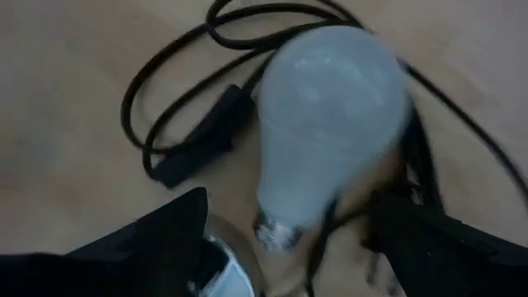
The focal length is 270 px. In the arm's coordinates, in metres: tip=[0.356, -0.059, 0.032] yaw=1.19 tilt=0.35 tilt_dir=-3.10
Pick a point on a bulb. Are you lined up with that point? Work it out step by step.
Bulb: at (334, 104)
Spot straight below the gripper: (290, 195)
Offset right in the picture ≈ 0.015 m
Offset up in the picture ≈ 0.035 m
Picture right, in the arm's axes = (cos(yaw), sin(yaw)) = (cos(1.19), sin(1.19)) = (0.372, 0.928)
Picture up, in the arm's axes = (-sin(yaw), cos(yaw)) = (-0.928, 0.372)
Move = offset right * picture right + offset up * picture up = 0.015 * (0.372, 0.928) + 0.035 * (-0.928, 0.372) = (-0.027, 0.027) m
Goal = tip + move = (0.356, -0.059) + (-0.027, 0.027) = (0.329, -0.032) m
Length of the move = sqrt((-0.027)^2 + 0.027^2) = 0.038 m
Lined up (within 0.02 m)? 0.038 >= 0.02, so no
